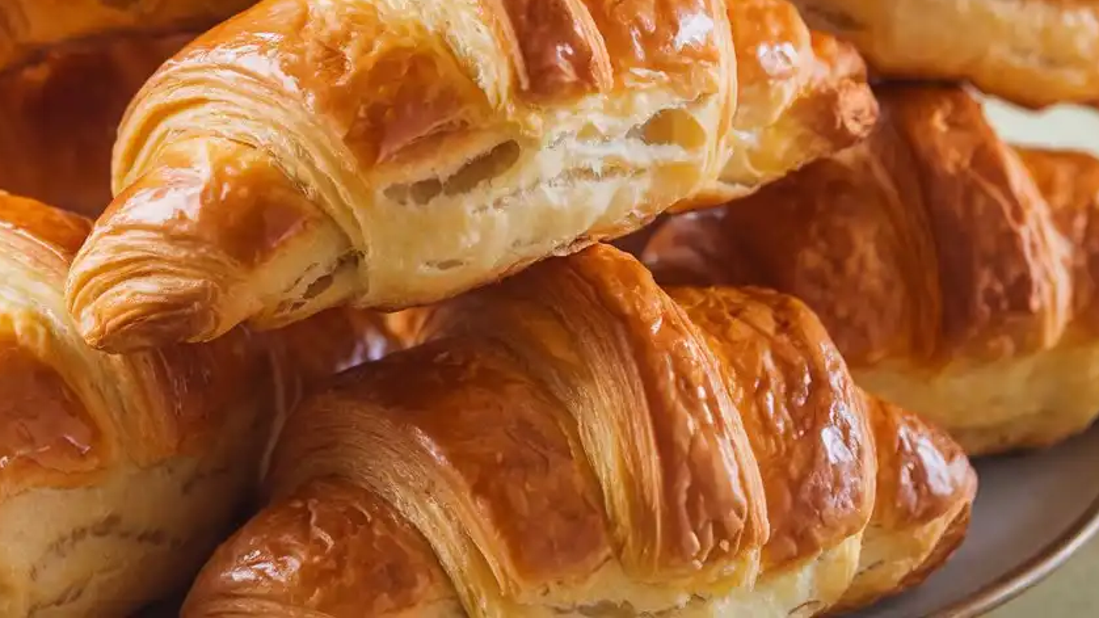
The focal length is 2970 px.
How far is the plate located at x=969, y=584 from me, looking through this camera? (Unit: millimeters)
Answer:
About 494 mm.
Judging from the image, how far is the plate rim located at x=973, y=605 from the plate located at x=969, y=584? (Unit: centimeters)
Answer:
About 1.1 cm.
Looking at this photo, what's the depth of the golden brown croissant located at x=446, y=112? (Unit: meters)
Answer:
About 0.456 m.
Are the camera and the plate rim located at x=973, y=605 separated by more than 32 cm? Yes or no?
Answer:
Yes.
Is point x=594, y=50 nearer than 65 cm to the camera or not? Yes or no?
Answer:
Yes.
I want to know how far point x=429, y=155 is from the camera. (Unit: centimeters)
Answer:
About 45.4 cm.
